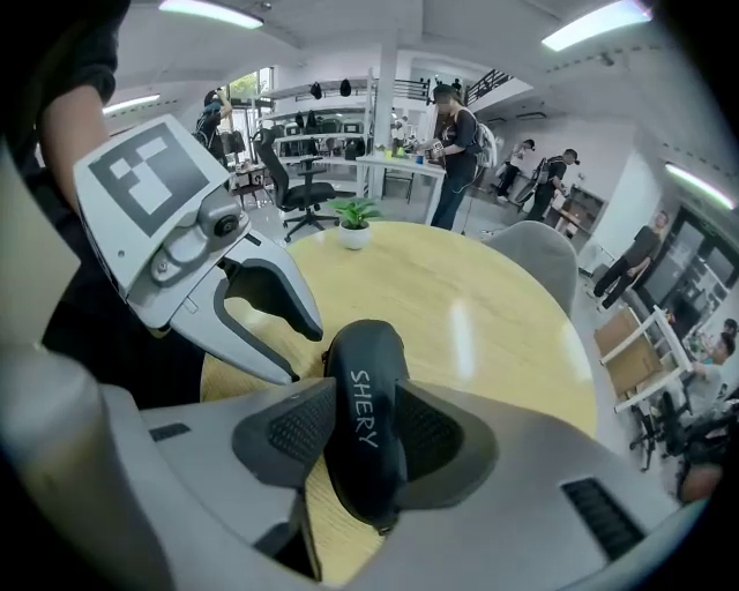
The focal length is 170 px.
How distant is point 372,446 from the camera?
0.08 meters

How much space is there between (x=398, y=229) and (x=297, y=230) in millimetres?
1771

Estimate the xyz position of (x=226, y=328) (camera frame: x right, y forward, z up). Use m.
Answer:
(-0.093, 0.095, -0.023)

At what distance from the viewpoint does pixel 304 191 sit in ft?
4.75

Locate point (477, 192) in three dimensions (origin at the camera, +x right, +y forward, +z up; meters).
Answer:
(2.557, 3.352, 2.379)

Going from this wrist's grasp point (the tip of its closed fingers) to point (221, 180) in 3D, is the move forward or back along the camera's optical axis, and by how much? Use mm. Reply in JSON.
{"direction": "back", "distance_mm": 29}

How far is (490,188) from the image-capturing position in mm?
3462

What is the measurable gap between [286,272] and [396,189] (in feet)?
11.50

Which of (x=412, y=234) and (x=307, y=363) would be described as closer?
(x=307, y=363)

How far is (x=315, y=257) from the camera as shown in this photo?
0.30 m

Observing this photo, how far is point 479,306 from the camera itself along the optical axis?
9.62 inches

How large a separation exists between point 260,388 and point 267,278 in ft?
0.37

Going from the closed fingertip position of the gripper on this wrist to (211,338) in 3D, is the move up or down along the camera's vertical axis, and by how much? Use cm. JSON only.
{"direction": "up", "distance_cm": 2.5}

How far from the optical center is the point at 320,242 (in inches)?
13.38

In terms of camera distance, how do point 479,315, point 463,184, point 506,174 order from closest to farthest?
point 479,315 → point 463,184 → point 506,174

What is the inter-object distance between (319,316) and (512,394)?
0.761ft

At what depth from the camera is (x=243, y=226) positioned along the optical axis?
112 millimetres

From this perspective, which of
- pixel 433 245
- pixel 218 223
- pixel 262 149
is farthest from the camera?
pixel 262 149

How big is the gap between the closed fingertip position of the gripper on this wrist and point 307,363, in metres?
0.09

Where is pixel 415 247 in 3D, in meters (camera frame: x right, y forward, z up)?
(0.098, 0.352, 0.097)

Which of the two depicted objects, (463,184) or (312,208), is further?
(312,208)

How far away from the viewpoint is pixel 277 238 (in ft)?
6.00

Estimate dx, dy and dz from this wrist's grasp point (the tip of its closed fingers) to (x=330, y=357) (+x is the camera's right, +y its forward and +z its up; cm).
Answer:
(-2.3, 2.8, 0.1)

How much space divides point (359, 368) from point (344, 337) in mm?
33

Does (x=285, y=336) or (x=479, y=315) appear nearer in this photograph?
(x=285, y=336)

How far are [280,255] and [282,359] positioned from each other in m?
0.09

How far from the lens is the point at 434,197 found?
4.834ft
